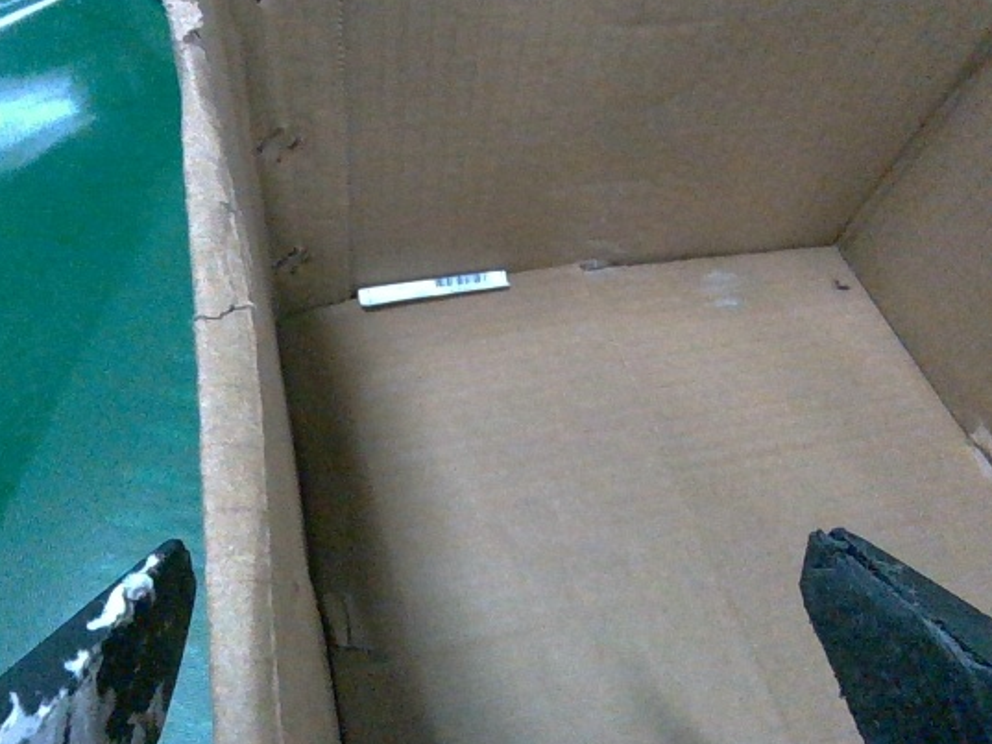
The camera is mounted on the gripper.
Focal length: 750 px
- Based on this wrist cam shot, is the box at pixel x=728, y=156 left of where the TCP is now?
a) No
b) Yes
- a) No
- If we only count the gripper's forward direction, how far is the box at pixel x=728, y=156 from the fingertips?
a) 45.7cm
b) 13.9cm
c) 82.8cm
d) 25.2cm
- d) 25.2cm
